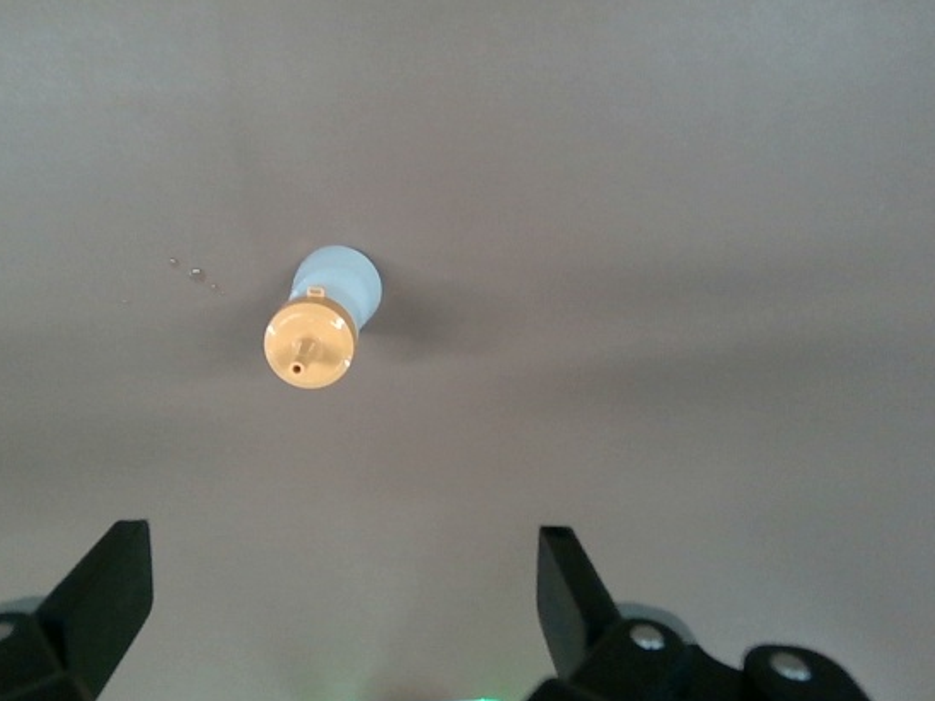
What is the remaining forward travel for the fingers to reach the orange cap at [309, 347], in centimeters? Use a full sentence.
The remaining forward travel before the fingers are even with the orange cap at [309, 347] is 22.4 cm.
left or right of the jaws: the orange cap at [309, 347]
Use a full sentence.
To bring the tool in line with the orange cap at [309, 347], nudge it left.
